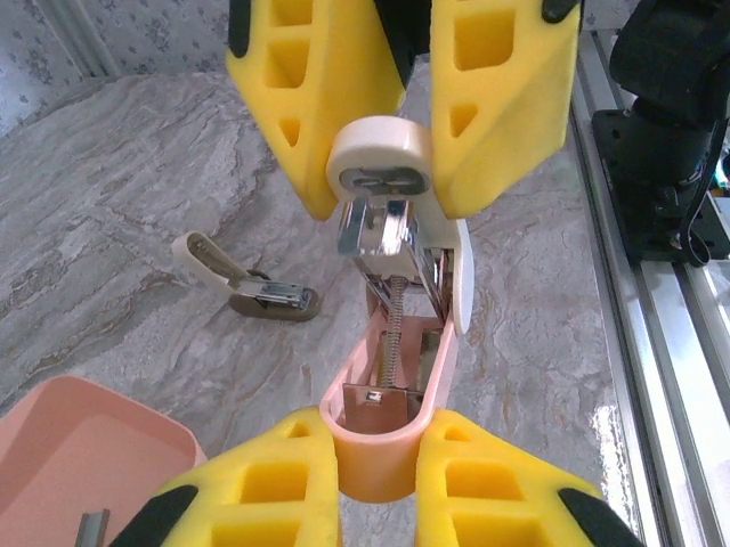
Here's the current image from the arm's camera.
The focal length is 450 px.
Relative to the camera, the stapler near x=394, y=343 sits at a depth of 9 cm.
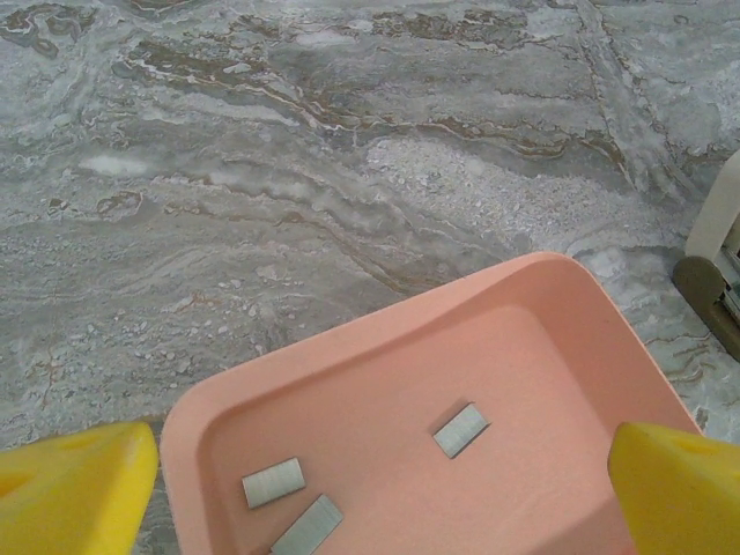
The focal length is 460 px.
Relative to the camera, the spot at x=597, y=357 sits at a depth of 20 cm.
